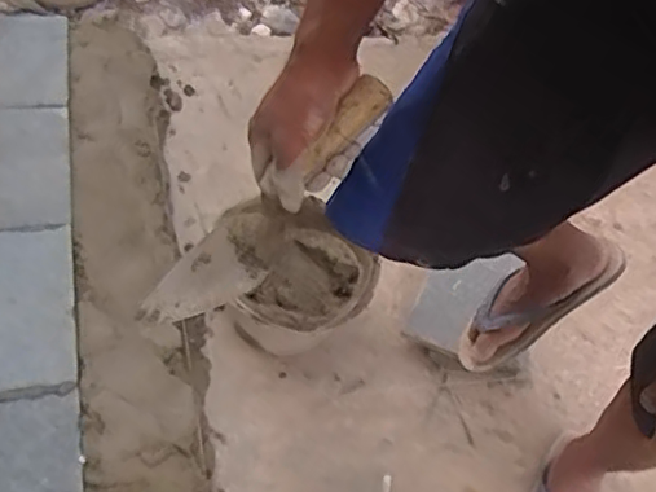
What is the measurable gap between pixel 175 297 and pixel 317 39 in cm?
26.1

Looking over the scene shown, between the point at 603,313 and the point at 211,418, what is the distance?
0.72 m

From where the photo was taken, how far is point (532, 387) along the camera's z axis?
1178mm

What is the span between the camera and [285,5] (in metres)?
1.85

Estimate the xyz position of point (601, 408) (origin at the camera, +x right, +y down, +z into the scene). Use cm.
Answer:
(44.8, 26.7, 117.7)

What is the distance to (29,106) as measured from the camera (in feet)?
4.52

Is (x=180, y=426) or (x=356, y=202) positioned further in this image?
(x=180, y=426)

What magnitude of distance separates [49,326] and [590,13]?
0.87 m

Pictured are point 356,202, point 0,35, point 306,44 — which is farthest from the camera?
point 0,35

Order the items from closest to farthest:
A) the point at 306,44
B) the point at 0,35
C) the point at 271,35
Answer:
1. the point at 306,44
2. the point at 0,35
3. the point at 271,35

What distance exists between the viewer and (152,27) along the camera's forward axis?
1.74m

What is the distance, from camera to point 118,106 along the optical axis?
142.7cm

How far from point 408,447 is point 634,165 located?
0.60 metres

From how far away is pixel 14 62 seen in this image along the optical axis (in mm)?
1473

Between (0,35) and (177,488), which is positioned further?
(0,35)

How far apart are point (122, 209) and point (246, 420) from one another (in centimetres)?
43.6

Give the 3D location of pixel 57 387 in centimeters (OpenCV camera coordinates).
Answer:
(-37.6, 19.7, 101.8)

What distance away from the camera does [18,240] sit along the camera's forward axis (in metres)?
1.17

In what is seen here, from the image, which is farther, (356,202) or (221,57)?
(221,57)

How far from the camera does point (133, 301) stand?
116.0 centimetres

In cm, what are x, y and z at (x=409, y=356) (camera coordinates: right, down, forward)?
(13.4, 18.1, 118.5)

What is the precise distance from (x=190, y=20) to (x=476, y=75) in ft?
4.55

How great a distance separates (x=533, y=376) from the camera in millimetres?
1193
